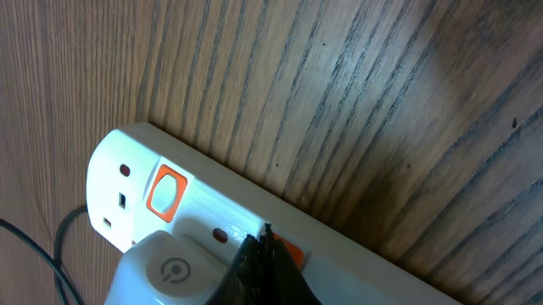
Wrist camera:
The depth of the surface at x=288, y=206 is 11.4 centimeters.
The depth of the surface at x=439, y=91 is 8.2 centimeters.
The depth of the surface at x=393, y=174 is 9.5 centimeters.
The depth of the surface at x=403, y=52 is 8.3 centimeters.
